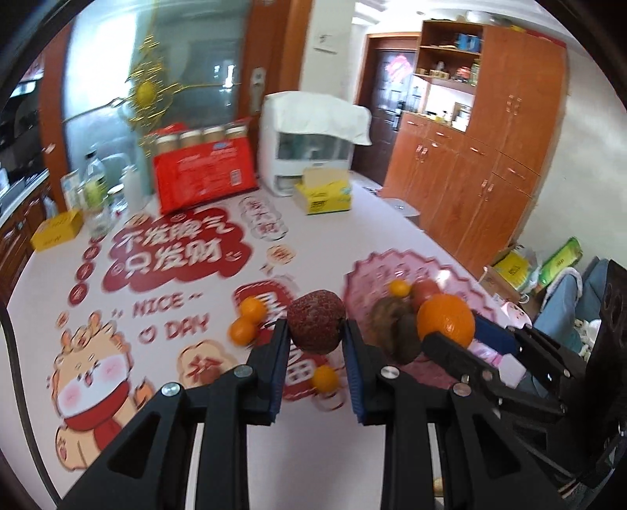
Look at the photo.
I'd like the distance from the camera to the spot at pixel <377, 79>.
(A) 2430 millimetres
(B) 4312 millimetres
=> (A)
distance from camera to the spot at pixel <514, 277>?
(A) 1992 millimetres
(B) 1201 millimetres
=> (B)
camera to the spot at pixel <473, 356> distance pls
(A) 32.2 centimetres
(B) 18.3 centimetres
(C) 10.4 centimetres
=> (C)
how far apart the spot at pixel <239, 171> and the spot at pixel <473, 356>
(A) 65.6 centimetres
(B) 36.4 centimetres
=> (A)
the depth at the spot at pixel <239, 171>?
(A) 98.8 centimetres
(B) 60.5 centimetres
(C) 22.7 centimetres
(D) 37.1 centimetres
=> (B)
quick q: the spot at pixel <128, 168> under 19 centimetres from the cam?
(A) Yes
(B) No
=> (B)
